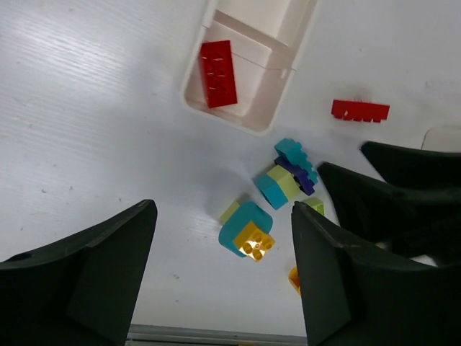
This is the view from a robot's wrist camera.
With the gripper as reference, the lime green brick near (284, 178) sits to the right.
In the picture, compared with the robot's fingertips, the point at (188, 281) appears lower.
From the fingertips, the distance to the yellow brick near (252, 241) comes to 165 mm.
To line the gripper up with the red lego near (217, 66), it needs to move 9 mm left.
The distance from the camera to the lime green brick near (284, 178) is 324 mm.
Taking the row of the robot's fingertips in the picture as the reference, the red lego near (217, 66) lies above it.
